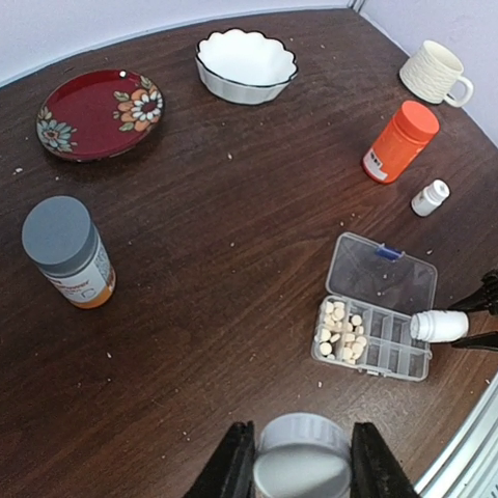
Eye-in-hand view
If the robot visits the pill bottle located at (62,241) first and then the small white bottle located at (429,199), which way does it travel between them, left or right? right
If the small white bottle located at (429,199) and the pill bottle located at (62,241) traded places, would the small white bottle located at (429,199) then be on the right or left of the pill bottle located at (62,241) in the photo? left
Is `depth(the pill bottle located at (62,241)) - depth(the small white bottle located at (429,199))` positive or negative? negative
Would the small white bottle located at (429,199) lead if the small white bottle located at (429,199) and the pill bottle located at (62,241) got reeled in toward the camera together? no
